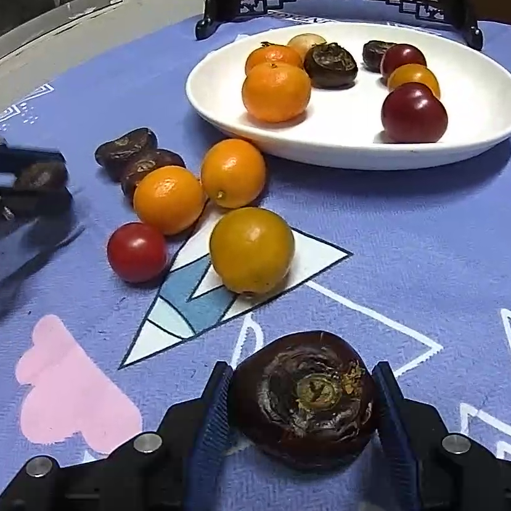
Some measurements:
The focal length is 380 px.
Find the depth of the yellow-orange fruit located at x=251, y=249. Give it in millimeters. Around 146 millimeters.
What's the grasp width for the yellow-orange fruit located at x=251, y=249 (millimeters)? Approximately 36 millimeters.
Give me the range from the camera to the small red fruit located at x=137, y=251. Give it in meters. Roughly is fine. Depth: 0.16 meters.
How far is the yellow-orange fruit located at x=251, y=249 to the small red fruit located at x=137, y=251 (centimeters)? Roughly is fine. Straight line: 5 centimeters.
